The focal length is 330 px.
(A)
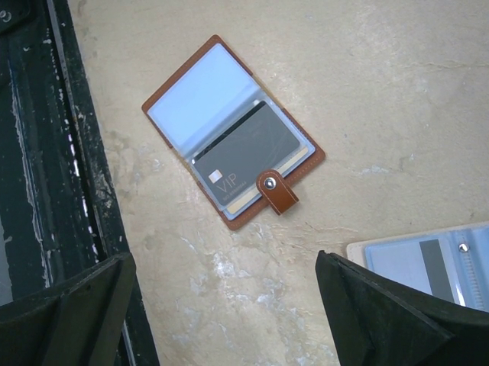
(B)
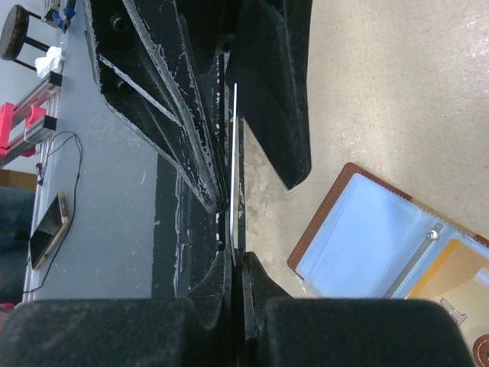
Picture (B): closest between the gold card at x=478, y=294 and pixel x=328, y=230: the gold card at x=478, y=294
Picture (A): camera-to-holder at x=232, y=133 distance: 29.6 cm
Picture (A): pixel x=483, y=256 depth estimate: 23.7 cm
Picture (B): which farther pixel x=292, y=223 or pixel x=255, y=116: pixel x=292, y=223
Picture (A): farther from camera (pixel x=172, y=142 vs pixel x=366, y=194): pixel x=172, y=142
